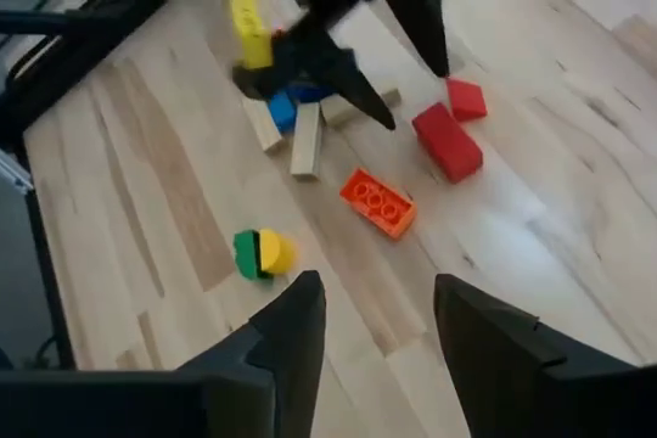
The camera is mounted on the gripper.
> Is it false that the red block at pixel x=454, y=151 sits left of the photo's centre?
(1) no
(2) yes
2
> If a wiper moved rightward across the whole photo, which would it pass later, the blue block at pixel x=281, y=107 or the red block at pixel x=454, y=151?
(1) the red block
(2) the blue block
1
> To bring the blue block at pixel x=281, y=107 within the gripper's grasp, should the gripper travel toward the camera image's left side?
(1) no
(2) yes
2
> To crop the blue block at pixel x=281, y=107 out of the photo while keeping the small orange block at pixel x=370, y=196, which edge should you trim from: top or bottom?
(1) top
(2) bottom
1
